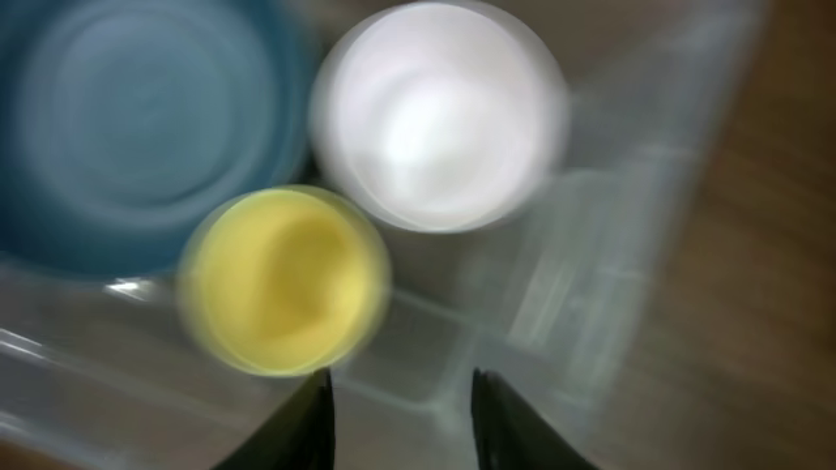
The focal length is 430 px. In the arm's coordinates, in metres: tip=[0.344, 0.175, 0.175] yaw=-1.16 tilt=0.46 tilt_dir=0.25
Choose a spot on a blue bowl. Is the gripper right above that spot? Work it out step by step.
Blue bowl: at (154, 86)
Spot straight below the gripper: (392, 293)
Gap right in the picture ≈ -0.145 m
Gap up in the picture ≈ 0.125 m
Picture right, in the arm's axes = (cos(yaw), sin(yaw)) = (cos(-1.16), sin(-1.16)) = (0.399, -0.917)
Picture up, in the arm's axes = (-sin(yaw), cos(yaw)) = (0.917, 0.399)
Move = gap right × picture right + gap up × picture up = -0.145 × (0.399, -0.917) + 0.125 × (0.917, 0.399) = (0.057, 0.183) m
Goal = tip + move = (0.344, 0.175) + (0.057, 0.183) = (0.401, 0.358) m
Distance to move = √(0.057² + 0.183²) = 0.192 m
Lined up (within 0.02 m)? 0.192 ≥ 0.02, so no
